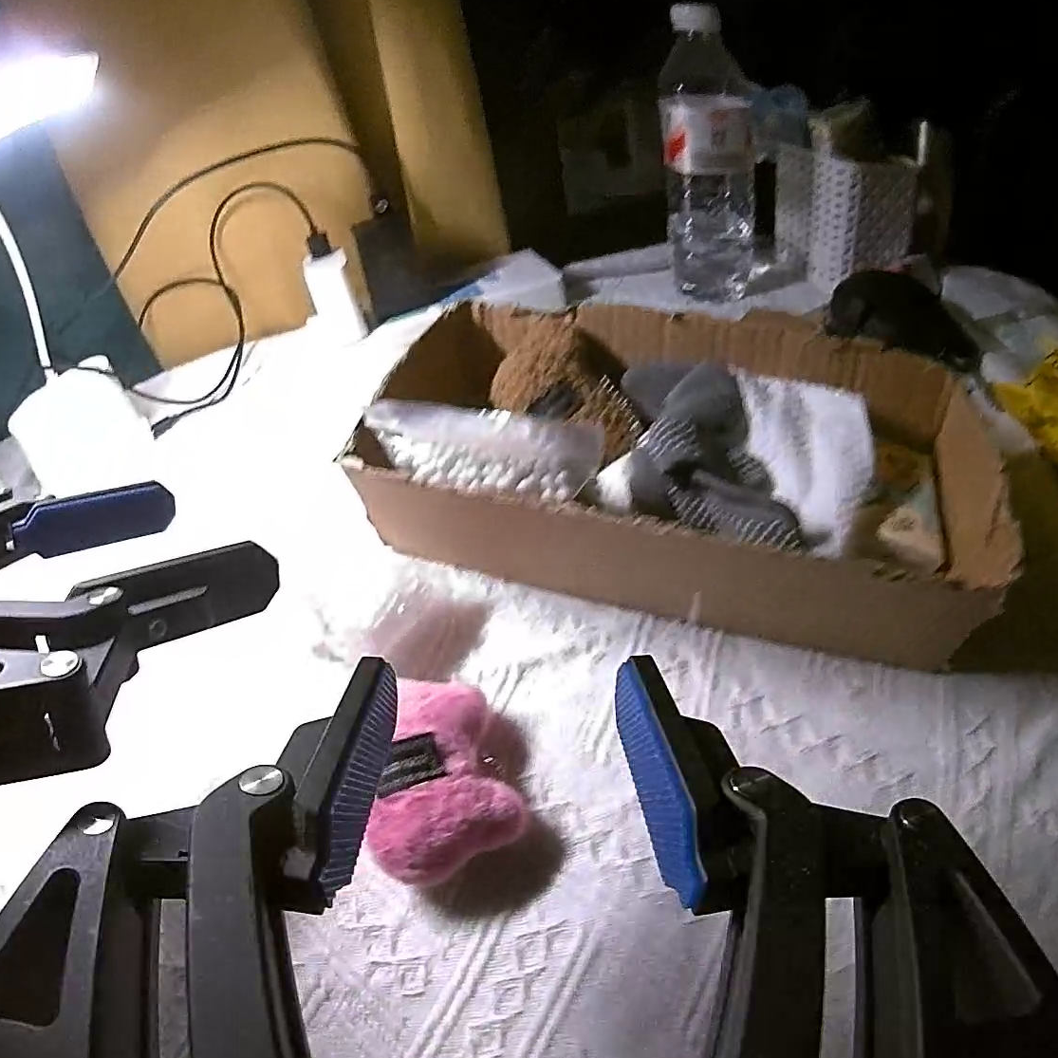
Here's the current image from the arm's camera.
depth at the cardboard box at column 863, row 608 ... 16.8 centimetres.
depth at the brown plush at column 558, row 373 ... 26.6 centimetres.
depth at the white towel at column 810, row 433 ... 22.7 centimetres.
depth at the plastic bag at column 442, row 446 ... 20.6 centimetres.
width of the plastic bag at column 442, row 446 ... 2.8 centimetres.
